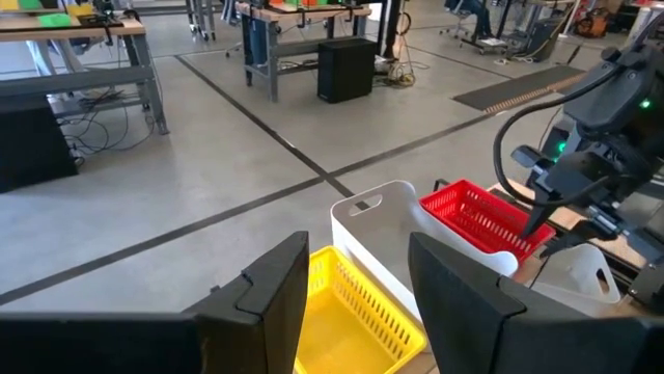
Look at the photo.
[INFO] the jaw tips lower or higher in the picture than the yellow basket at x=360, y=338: higher
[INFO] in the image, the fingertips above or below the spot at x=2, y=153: below
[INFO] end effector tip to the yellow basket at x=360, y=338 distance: 29.6 centimetres
